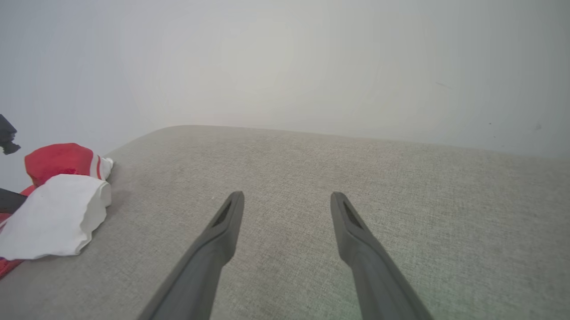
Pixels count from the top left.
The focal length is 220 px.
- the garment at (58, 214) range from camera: 8.5 in.
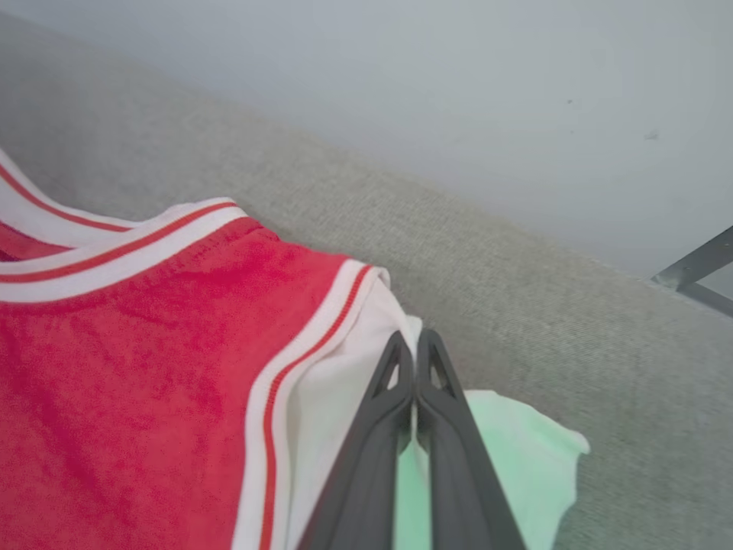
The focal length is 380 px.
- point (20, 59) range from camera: 9.0 in.
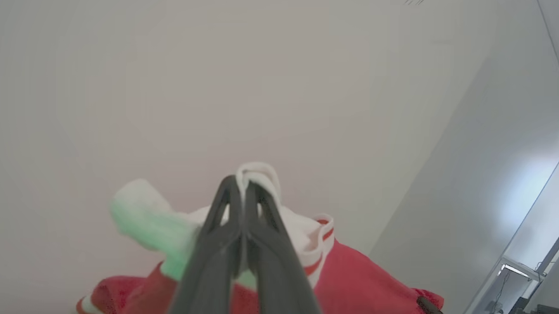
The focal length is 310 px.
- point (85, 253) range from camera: 11.5 in.
